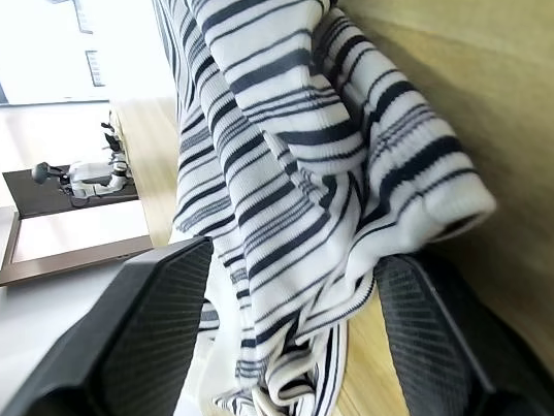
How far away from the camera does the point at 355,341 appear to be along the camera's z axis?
4.62 inches

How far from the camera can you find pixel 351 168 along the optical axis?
8.0 centimetres

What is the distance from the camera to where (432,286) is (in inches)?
2.37

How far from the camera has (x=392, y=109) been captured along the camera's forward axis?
7.1cm

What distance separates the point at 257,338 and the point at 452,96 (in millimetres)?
96

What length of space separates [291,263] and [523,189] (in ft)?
0.213

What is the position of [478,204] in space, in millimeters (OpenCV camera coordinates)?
(40, -1, 59)

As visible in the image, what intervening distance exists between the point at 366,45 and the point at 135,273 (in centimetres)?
7.6

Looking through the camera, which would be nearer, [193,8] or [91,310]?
[91,310]

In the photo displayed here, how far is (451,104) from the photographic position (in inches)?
2.68

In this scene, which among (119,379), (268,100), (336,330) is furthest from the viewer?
(336,330)

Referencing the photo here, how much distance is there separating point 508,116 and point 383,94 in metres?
0.025

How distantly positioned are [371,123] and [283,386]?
11.9cm

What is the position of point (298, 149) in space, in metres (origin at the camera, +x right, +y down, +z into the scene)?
(0.006, -0.015, 0.083)

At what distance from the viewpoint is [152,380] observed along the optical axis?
6.6 centimetres

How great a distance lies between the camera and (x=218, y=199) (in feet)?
0.483

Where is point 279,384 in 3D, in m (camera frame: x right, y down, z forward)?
(0.001, 0.075, 0.129)

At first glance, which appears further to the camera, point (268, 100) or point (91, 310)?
point (268, 100)

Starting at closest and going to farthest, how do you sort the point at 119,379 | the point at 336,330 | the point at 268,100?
the point at 119,379
the point at 268,100
the point at 336,330

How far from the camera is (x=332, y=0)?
8.1 cm

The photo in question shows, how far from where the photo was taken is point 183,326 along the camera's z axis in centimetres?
8.1

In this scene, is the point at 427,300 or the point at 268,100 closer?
the point at 427,300
